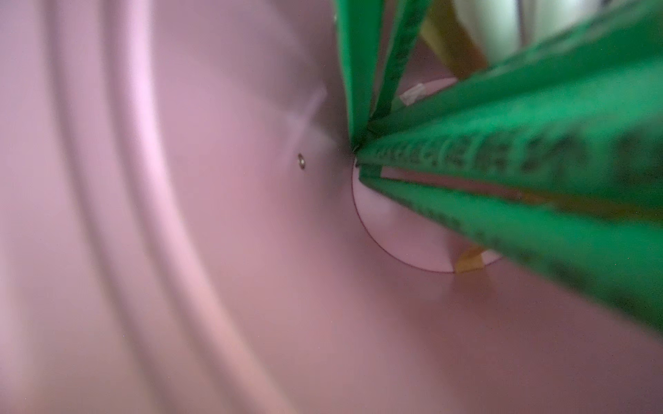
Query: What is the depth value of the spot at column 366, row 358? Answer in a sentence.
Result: The distance between the lens and the spot at column 366, row 358 is 7.8 centimeters.
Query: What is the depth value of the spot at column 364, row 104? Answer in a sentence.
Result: The distance between the lens and the spot at column 364, row 104 is 6.2 centimeters.
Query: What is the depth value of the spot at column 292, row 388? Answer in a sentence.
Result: The distance between the lens and the spot at column 292, row 388 is 5.3 centimeters.
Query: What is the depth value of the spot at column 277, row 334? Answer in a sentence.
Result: The distance between the lens and the spot at column 277, row 334 is 6.8 centimeters.
